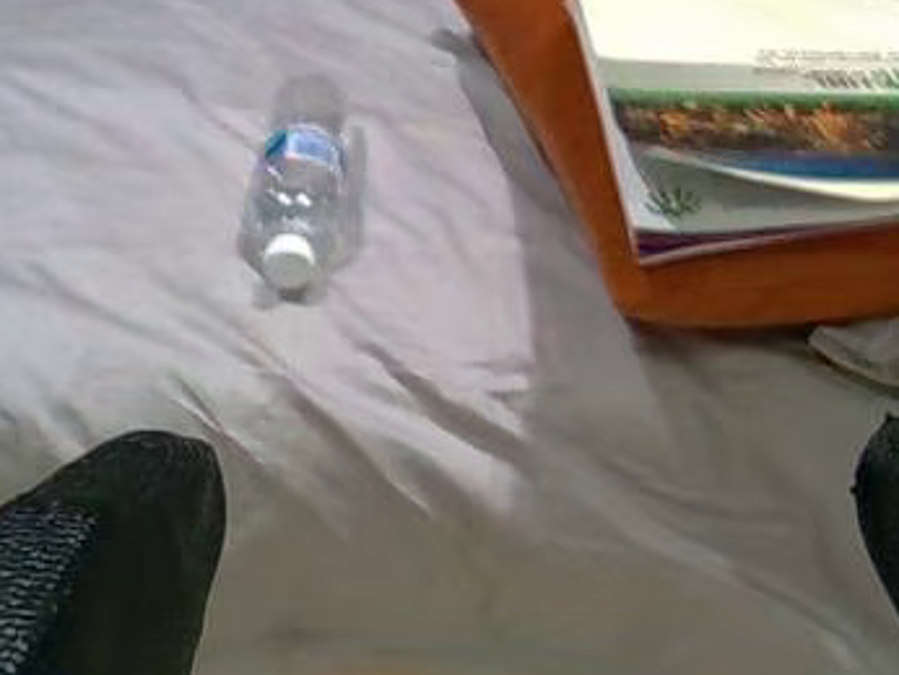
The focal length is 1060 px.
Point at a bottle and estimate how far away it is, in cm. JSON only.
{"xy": [302, 196], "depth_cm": 61.1}
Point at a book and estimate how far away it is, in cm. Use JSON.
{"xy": [780, 99], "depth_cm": 52.4}
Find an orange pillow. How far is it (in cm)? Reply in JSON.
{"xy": [897, 268], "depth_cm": 49.8}
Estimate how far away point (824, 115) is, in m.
0.514
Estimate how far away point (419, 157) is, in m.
0.713
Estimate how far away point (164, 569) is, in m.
0.085
